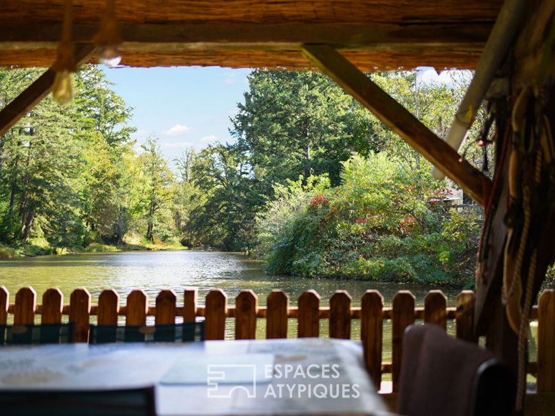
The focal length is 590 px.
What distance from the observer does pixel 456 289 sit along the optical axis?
12110 millimetres

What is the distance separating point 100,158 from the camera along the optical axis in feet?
110

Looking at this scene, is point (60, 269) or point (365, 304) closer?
point (365, 304)

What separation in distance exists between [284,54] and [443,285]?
9959 millimetres

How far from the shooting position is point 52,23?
3.12 metres

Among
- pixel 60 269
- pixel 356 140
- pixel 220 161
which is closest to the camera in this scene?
pixel 60 269

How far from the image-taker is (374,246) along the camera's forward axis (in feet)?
44.8

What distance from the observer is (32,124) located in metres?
26.0

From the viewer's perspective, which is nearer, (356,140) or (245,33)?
(245,33)

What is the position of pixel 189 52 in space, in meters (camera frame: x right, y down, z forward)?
(-0.49, -0.86, 3.26)

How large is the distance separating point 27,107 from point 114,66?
554mm

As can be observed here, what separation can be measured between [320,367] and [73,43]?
2218 mm

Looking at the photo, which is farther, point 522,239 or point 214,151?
point 214,151

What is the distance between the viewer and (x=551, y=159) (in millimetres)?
2461

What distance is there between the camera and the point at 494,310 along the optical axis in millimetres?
3097

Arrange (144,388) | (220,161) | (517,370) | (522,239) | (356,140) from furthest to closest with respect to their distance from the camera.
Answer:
1. (220,161)
2. (356,140)
3. (517,370)
4. (522,239)
5. (144,388)

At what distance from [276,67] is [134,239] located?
34.3 m

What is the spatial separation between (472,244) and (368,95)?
9579 mm

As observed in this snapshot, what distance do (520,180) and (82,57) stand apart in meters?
2.25

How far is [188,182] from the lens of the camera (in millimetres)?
41349

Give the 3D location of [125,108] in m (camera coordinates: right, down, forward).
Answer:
(-9.60, -6.32, 37.38)

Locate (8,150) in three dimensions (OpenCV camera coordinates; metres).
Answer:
(-12.01, -2.58, 26.49)

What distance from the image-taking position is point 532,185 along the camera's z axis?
252cm
